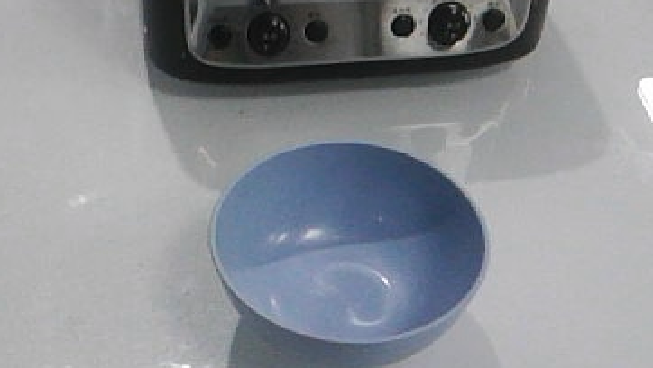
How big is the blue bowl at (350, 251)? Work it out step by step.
Physical size ≈ 13.1 cm
Edge pixels: (212, 229), (482, 274)
Size in the image = √((482 - 212)² + (274 - 229)²) = 274 px
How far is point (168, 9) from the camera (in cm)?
54.5
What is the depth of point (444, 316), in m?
0.39
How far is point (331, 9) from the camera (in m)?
0.56
